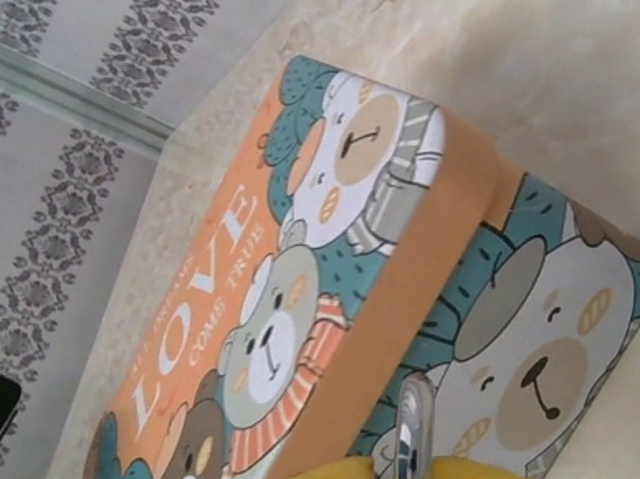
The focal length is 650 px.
<question>For pixel (78, 468) and pixel (616, 35), which is farther from the camera?</question>
<answer>Pixel (78, 468).</answer>
<question>Depth estimate for pixel (303, 369), please.</question>
<answer>13cm.</answer>
<question>When you look at this picture and think about how far things are from the camera, which would you say is nearer, pixel (224, 156) or pixel (394, 199)?</question>
<answer>Pixel (394, 199).</answer>
<question>What is the direct line distance between pixel (394, 199) and pixel (303, 369)?</question>
<answer>4cm.</answer>
<question>Compute the depth of pixel (40, 468) in camera coordinates.</question>
<answer>75cm.</answer>
<question>Distance between pixel (172, 390) and pixel (78, 468) please</question>
<answer>45cm.</answer>
<question>Determine whether pixel (172, 390) is located at a distance greater than 40cm from the camera. Answer yes or no.</question>
<answer>No.</answer>
